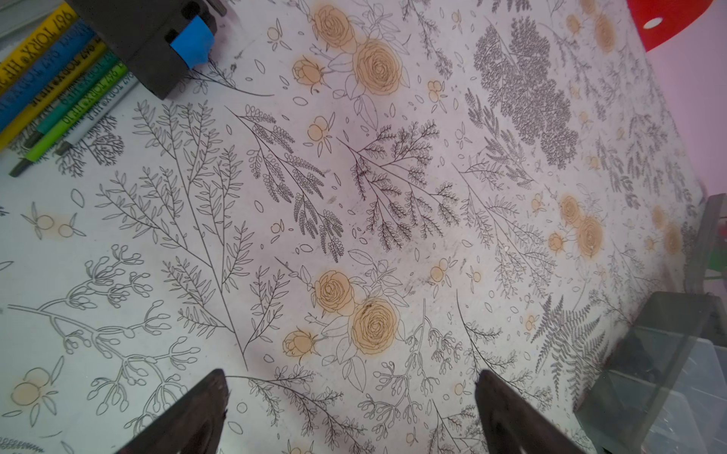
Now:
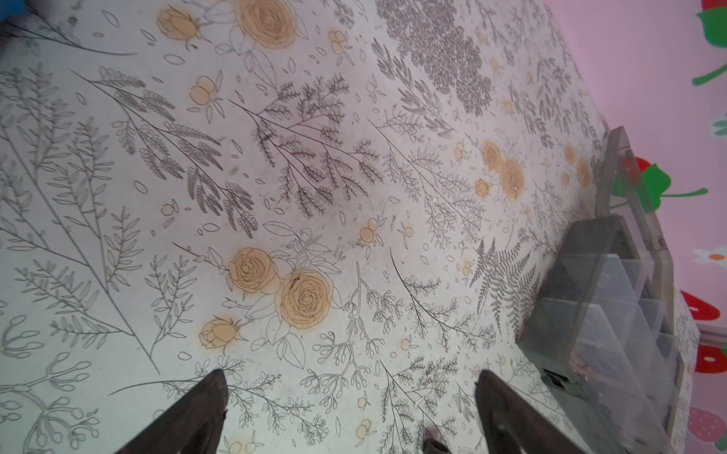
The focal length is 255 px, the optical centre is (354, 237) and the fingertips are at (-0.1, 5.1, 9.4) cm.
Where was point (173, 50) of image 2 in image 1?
[300, 93]
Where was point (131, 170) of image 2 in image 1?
[254, 191]
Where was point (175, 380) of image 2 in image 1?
[258, 378]
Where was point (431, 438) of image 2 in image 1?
out of view
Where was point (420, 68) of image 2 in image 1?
[507, 118]
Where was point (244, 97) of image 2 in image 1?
[349, 136]
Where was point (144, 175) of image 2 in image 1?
[263, 196]
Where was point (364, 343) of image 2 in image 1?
[420, 380]
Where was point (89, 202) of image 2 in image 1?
[221, 214]
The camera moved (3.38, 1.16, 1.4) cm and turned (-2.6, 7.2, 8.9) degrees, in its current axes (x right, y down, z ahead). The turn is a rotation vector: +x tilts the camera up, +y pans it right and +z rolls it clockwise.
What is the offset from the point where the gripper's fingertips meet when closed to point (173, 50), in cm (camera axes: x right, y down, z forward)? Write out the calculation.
Same point in image 1: (300, 93)
Lens distortion: small
With the camera's turn undone = (300, 93) rotated by (2.6, -7.2, -8.9) degrees = (239, 84)
Parallax in x = 239 − 173 = 66 px
Pixels from centre = 239 − 354 = -115 px
Depth = (focal length × move right − pixels from centre × move ahead) ÷ parallax = (255 × 3.38 − (-115) × 1.4) ÷ 66 = (861.9 − (-161)) ÷ 66 = 1022.9 ÷ 66 = 15.5 cm
Right of the camera ≈ -11.0 cm
Down from the camera ≈ -10.7 cm
Offset = (right, down, depth) − fingertips = (-11.0, -10.7, 15.5) − (-0.1, 5.1, 9.4) = (-10.9, -15.8, 6.1) cm
Would the fingertips close on that exact spot? no
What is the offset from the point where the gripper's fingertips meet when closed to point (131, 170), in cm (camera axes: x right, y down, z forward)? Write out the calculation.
Same point in image 1: (254, 191)
Lens distortion: small
With the camera's turn undone = (254, 191) rotated by (2.6, -7.2, -8.9) degrees = (207, 196)
Parallax in x = 207 − 131 = 76 px
Pixels from centre = 207 − 354 = -147 px
Depth = (focal length × move right − pixels from centre × move ahead) ÷ parallax = (255 × 3.38 − (-147) × 1.4) ÷ 76 = (861.9 − (-205.8)) ÷ 76 = 1067.7 ÷ 76 = 14.0 cm
Right of the camera ≈ -12.2 cm
Down from the camera ≈ -3.5 cm
Offset = (right, down, depth) − fingertips = (-12.2, -3.5, 14.0) − (-0.1, 5.1, 9.4) = (-12.1, -8.6, 4.6) cm
Would the fingertips close on that exact spot? no
